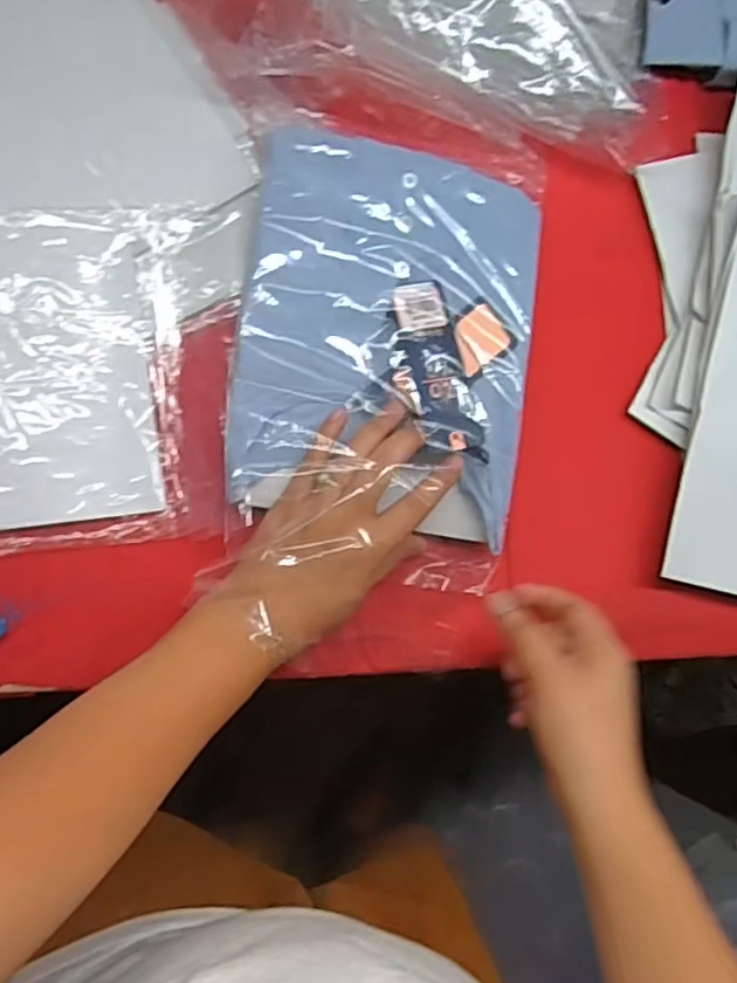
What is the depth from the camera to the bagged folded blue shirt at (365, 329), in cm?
48.8
